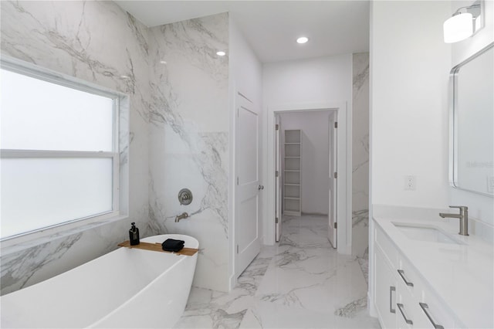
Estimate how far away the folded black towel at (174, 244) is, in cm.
210.5
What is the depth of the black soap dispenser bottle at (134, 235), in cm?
219.5
